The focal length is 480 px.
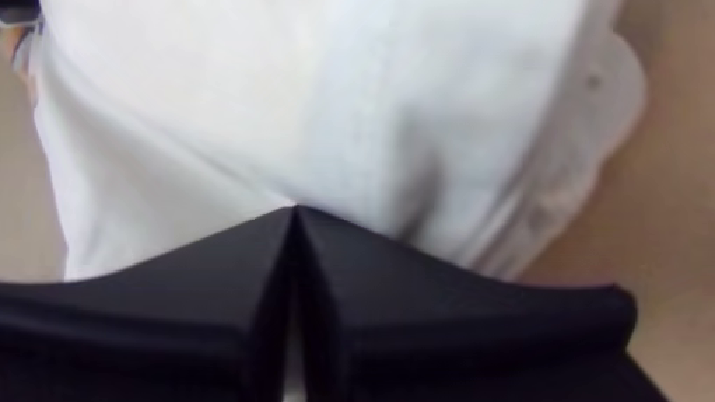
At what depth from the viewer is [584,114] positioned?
11.2 cm

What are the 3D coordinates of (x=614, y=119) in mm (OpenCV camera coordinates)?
(66, -17, 109)

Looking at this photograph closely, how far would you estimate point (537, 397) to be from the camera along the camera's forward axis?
0.04 metres

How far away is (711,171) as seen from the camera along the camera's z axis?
99mm

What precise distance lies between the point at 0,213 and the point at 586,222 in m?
0.29

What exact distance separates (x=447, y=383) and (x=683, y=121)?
9.9 cm

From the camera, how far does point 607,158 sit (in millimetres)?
111

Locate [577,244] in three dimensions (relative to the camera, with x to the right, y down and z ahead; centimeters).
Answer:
(5.7, 1.4, 11.7)

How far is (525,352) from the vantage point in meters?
0.04

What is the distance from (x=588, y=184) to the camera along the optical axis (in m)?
0.12

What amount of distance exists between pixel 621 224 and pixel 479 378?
8.8cm

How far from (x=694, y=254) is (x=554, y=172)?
0.05 metres

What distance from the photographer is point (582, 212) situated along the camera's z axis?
0.378 feet

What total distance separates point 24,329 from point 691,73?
136mm

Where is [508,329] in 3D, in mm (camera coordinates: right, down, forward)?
(14, 12, 42)

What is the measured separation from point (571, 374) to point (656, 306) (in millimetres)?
90

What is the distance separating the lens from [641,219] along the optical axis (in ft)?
0.36

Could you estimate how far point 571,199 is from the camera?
117 millimetres
